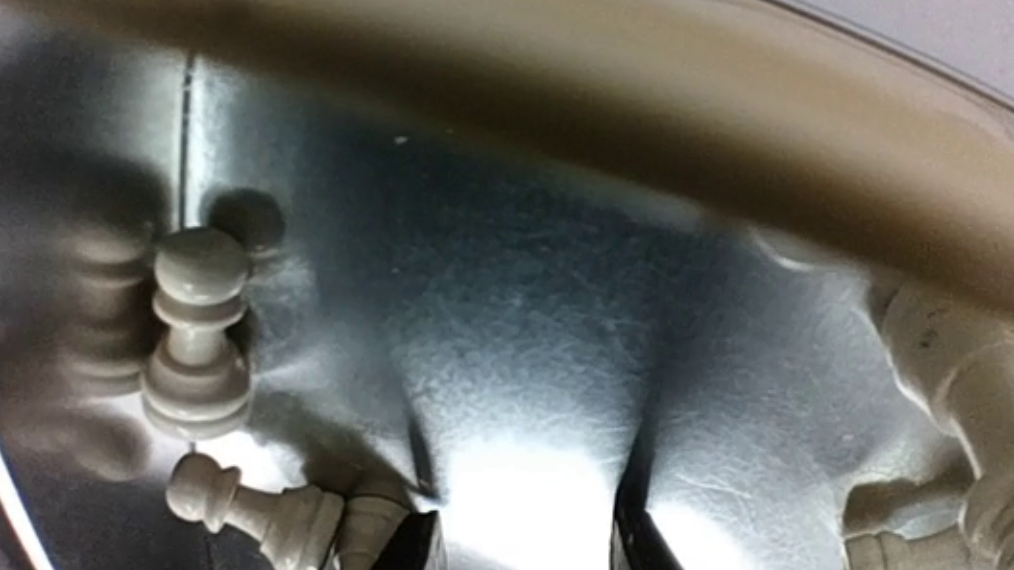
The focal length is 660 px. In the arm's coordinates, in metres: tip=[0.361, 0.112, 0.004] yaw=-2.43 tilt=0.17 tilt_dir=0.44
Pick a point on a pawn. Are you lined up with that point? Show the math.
Pawn: at (296, 521)
Spot straight below the gripper: (532, 516)
Gap right in the picture ≈ -0.036 m
Gap up in the picture ≈ 0.001 m
Picture right, in the arm's axes = (cos(yaw), sin(yaw)) = (cos(-2.43), sin(-2.43)) = (-0.757, -0.653)
Picture up, in the arm's axes = (-sin(yaw), cos(yaw)) = (0.653, -0.757)
Move = gap right × picture right + gap up × picture up = -0.036 × (-0.757, -0.653) + 0.001 × (0.653, -0.757) = (0.028, 0.023) m
Goal = tip + move = (0.361, 0.112) + (0.028, 0.023) = (0.389, 0.135) m
Length of the move = √(0.028² + 0.023²) = 0.036 m
Lined up (within 0.02 m)? 0.036 ≥ 0.02, so no
